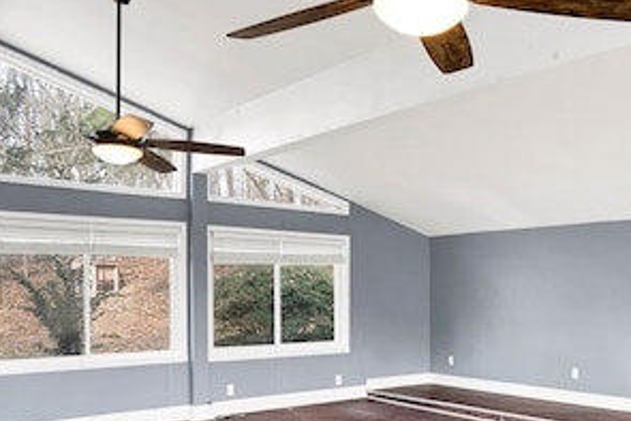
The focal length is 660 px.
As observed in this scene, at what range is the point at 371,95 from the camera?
4.81m

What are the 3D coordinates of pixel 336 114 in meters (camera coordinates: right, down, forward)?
(0.19, -0.71, 5.14)

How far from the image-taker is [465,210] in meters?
7.80

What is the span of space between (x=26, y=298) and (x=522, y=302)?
529 cm

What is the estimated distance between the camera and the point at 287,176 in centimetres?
822

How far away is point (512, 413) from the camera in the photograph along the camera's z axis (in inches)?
264

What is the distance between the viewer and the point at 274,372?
7759 millimetres

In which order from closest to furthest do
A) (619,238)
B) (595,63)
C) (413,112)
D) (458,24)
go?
1. (458,24)
2. (595,63)
3. (413,112)
4. (619,238)

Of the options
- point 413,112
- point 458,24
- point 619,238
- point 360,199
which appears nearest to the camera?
point 458,24

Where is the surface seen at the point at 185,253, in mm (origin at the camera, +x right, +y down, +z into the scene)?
(-1316, 476, 7333)

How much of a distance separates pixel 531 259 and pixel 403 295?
1.92m

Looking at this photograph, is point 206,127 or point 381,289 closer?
point 206,127

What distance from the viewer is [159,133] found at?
7591 mm

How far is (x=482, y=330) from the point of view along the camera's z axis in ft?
27.4

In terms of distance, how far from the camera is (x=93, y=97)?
7232 mm

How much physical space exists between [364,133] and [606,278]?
3130mm

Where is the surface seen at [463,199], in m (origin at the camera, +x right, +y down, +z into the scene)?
(1.69, -0.12, 7.44)

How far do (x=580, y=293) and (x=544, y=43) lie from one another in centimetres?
446

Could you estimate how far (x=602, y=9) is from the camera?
230cm

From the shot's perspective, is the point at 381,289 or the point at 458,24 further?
the point at 381,289

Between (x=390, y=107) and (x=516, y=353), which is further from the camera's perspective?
(x=516, y=353)

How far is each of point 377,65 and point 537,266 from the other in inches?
159

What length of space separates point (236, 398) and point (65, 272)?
2187 millimetres
